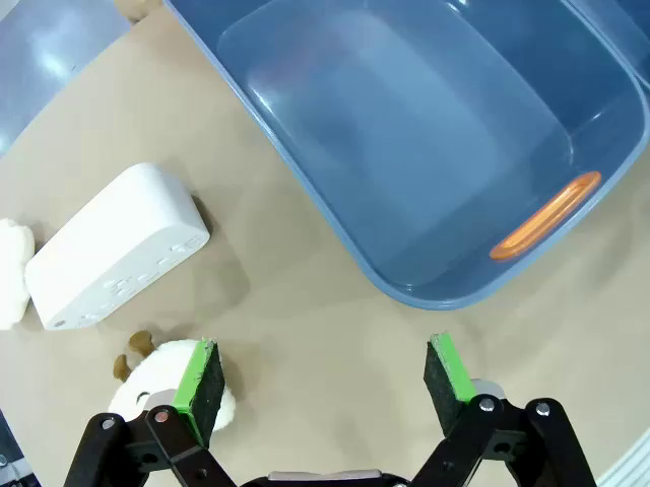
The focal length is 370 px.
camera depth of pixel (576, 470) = 0.063 m
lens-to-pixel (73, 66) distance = 1.380 m
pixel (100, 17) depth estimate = 1.406 m
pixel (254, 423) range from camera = 0.239 m
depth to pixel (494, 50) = 0.241 m
